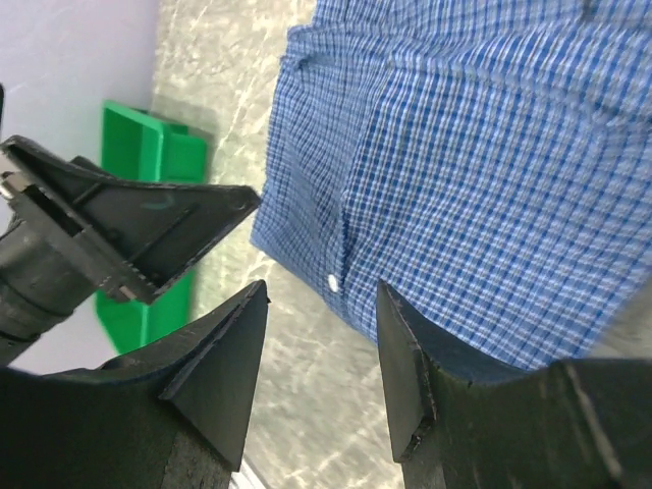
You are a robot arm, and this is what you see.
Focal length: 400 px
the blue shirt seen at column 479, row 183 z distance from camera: 23 centimeters
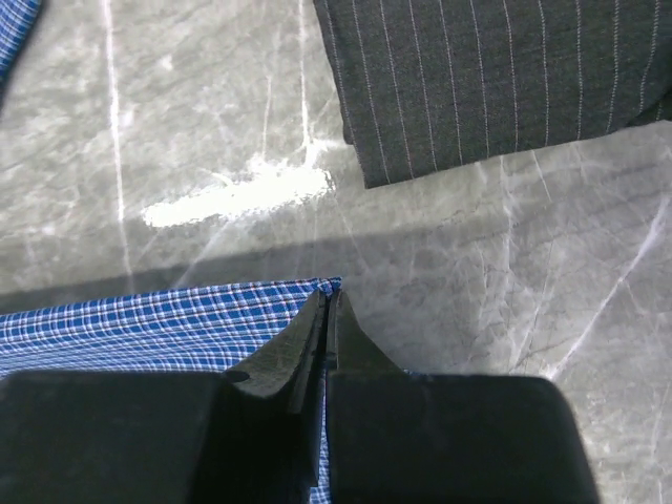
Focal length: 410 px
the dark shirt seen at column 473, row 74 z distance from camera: 17 centimeters
